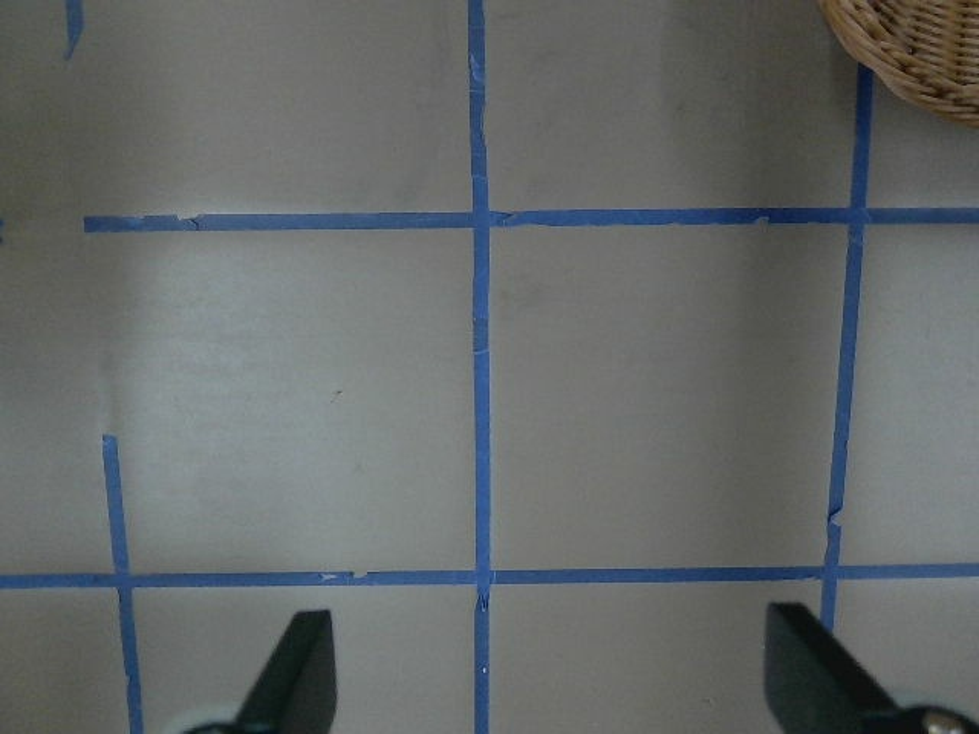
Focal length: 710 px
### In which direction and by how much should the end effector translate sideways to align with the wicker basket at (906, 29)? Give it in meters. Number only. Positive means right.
0.233

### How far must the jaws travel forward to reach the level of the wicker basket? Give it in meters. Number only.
0.279

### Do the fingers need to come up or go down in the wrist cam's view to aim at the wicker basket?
up

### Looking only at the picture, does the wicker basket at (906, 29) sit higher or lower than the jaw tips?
higher

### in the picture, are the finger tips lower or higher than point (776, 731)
higher

